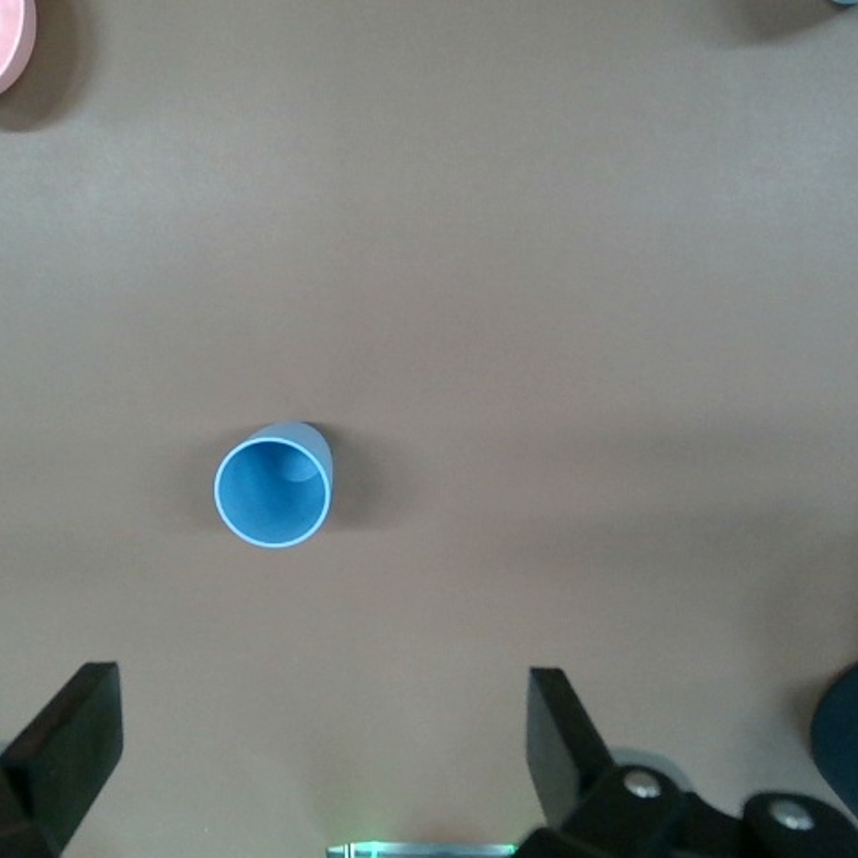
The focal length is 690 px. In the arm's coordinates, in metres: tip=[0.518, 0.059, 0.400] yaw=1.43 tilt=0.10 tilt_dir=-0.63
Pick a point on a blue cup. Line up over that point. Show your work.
Blue cup: at (274, 481)
Spot straight below the gripper: (380, 405)
Error right in the picture: about -0.085 m
Error up in the picture: about -0.057 m
Picture right, in the arm's axes = (cos(yaw), sin(yaw)) = (cos(1.43), sin(1.43)) = (0.140, 0.990)
Picture up, in the arm's axes = (-sin(yaw), cos(yaw)) = (-0.990, 0.140)
Move = error right * picture right + error up * picture up = -0.085 * (0.140, 0.990) + (-0.057) * (-0.990, 0.140) = (0.045, -0.092) m
Target = tip + move = (0.518, 0.059) + (0.045, -0.092) = (0.563, -0.033) m
Length of the move = sqrt(0.045^2 + (-0.092)^2) = 0.102 m
Already lined up (within 0.02 m)? 0.102 >= 0.02, so no
